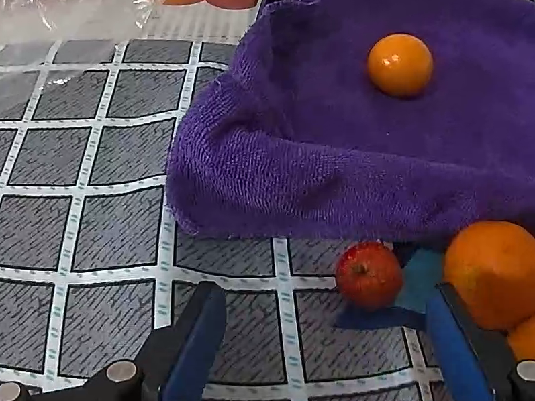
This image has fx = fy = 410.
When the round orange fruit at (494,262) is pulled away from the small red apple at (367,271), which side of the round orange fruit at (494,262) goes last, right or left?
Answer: left
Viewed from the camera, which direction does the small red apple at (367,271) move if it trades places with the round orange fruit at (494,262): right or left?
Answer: right
